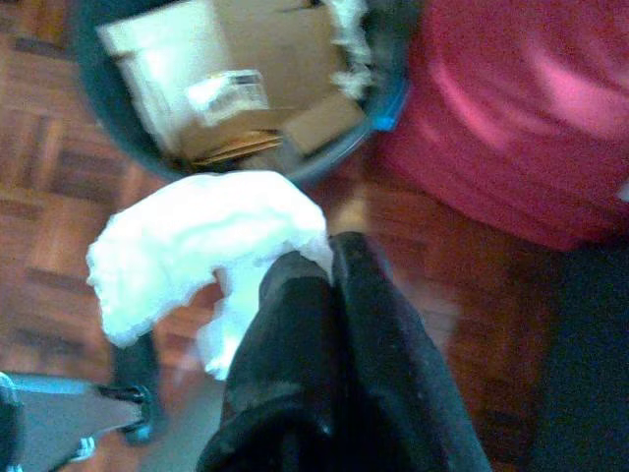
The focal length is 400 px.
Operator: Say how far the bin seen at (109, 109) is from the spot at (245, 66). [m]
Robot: 0.164
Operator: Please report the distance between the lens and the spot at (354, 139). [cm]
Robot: 36.6
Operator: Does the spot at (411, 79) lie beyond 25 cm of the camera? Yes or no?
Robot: yes
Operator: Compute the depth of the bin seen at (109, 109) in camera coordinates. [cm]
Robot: 36.6
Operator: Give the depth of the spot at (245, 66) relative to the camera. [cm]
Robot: 46.1
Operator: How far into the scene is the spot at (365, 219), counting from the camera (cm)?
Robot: 63.5
